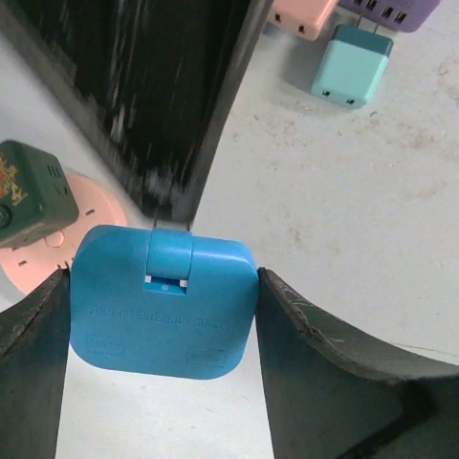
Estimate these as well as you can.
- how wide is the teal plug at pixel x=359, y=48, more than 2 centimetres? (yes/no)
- Yes.
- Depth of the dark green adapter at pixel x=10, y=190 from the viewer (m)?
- Close to 0.253 metres.
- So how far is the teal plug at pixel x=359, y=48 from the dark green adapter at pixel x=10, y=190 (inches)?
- I'd say 9.8 inches.
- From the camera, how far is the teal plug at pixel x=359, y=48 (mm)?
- That's 277 millimetres.
